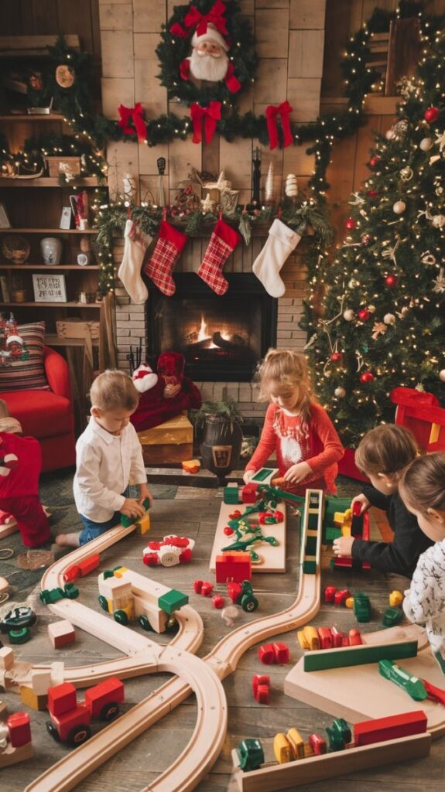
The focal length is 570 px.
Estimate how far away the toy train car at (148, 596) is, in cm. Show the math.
Edge pixels: (99, 574), (180, 609)
Real span ≈ 24.2 cm
Span in pixels = √((180 − 99)² + (609 − 574)²) = 88 px
Depth = focal length × real span ÷ span in pixels = 570 × 24.2 ÷ 88 = 156.8 cm
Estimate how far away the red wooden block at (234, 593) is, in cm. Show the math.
Edge pixels: (234, 582), (234, 604)
Real span ≈ 6.4 cm
Span in pixels = 604 − 582 = 22 px
Depth = focal length × real span ÷ span in pixels = 570 × 6.4 ÷ 22 = 165.8 cm
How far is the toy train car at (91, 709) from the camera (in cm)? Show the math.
Edge pixels: (47, 702), (123, 702)
Real span ≈ 16.2 cm
Span in pixels = 123 − 47 = 76 px
Depth = focal length × real span ÷ span in pixels = 570 × 16.2 ÷ 76 = 121.5 cm
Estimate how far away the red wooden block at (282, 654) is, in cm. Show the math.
Edge pixels: (279, 641), (283, 665)
Real span ≈ 5.8 cm
Span in pixels = √((283 − 279)² + (665 − 641)²) = 24 px
Depth = focal length × real span ÷ span in pixels = 570 × 5.8 ÷ 24 = 137.8 cm
